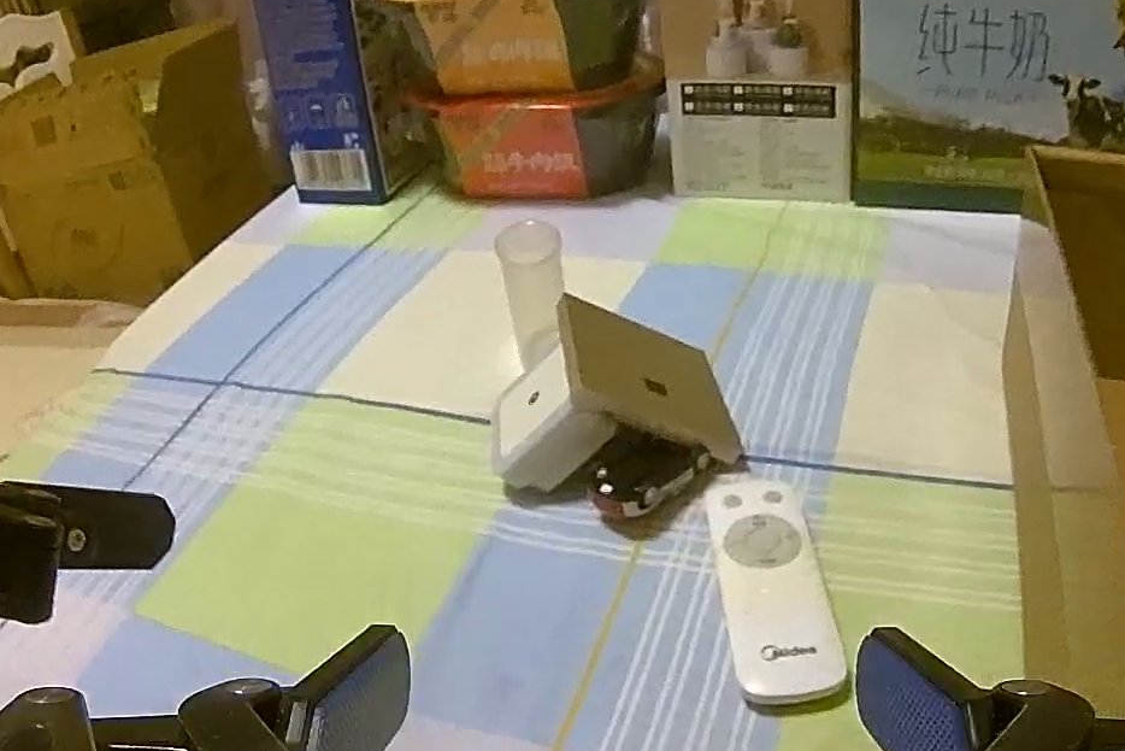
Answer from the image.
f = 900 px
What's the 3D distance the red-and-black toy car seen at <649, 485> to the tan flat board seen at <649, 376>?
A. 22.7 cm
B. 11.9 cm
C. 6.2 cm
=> C
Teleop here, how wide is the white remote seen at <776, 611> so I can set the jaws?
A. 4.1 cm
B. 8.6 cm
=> A
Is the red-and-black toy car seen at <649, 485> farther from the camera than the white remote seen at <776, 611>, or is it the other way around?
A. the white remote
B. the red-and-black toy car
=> B
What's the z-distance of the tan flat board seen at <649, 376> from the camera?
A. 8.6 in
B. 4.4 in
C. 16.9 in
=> C
